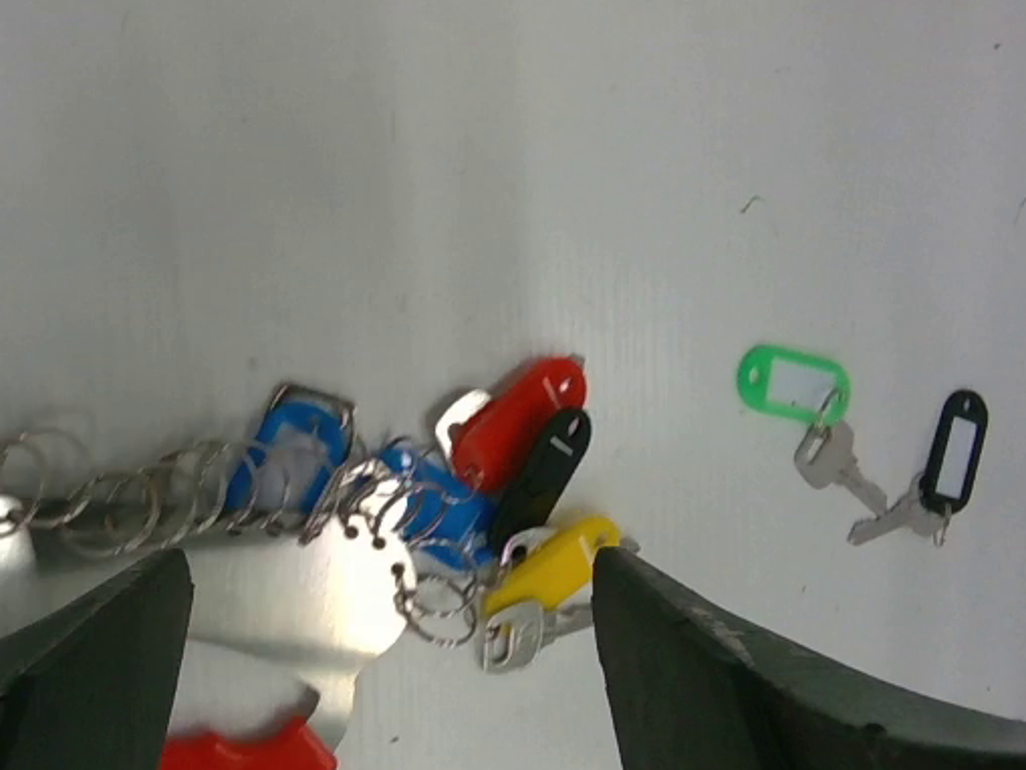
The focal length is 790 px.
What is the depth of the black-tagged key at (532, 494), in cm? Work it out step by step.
Real size ≈ 4.6 cm
Edges: (501, 551), (580, 410)
Apparent size = √((580 − 501)² + (551 − 410)²) = 162 px
Depth = focal length × real size / apparent size = 790 × 4.6 / 162 = 22.4 cm
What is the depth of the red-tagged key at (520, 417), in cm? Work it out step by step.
Real size ≈ 4.8 cm
Edges: (461, 477), (578, 360)
Apparent size = √((578 − 461)² + (477 − 360)²) = 165 px
Depth = focal length × real size / apparent size = 790 × 4.8 / 165 = 23.0 cm
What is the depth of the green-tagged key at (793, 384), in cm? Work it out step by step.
Real size ≈ 2.2 cm
Edges: (787, 416), (801, 353)
Apparent size = √((801 − 787)² + (416 − 353)²) = 65 px
Depth = focal length × real size / apparent size = 790 × 2.2 / 65 = 26.7 cm
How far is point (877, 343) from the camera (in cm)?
27.7
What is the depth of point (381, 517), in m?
0.213
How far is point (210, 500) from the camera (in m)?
0.196
